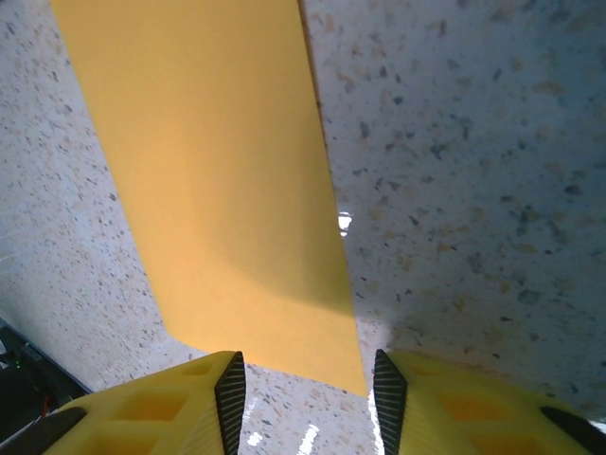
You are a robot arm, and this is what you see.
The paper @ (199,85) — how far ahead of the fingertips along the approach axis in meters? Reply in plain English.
Around 0.035 m to go.
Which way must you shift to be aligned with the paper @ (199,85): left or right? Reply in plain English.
Going by the photo, left.
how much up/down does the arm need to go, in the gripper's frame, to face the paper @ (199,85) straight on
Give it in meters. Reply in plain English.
0.064 m up in the tool frame.
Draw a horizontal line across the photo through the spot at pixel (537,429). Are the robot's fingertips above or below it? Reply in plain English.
In the photo, the robot's fingertips are above the spot at pixel (537,429).
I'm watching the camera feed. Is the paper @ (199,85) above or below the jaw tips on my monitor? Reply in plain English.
The paper @ (199,85) appears above the jaw tips in the 2D image.
